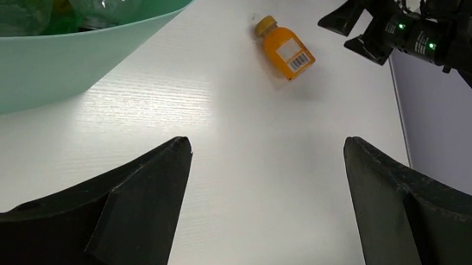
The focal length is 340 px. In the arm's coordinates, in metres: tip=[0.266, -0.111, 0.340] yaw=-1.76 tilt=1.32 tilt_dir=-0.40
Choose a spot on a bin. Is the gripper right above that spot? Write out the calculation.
Bin: pixel (45, 70)
Going straight down, the gripper lands at: (93, 197)
Error right in the image ≈ -0.081 m
Error up in the image ≈ 0.067 m
Image right, in the arm's axes = (cos(yaw), sin(yaw)) = (cos(-1.76), sin(-1.76)) = (-0.188, -0.982)
Image up, in the arm's axes = (-sin(yaw), cos(yaw)) = (0.982, -0.188)
Move = error right × image right + error up × image up = -0.081 × (-0.188, -0.982) + 0.067 × (0.982, -0.188) = (0.081, 0.067) m
Goal = tip + move = (0.266, -0.111) + (0.081, 0.067) = (0.347, -0.044) m
Distance to move = √(0.081² + 0.067²) = 0.105 m
Lined up (within 0.02 m)? 0.105 ≥ 0.02, so no
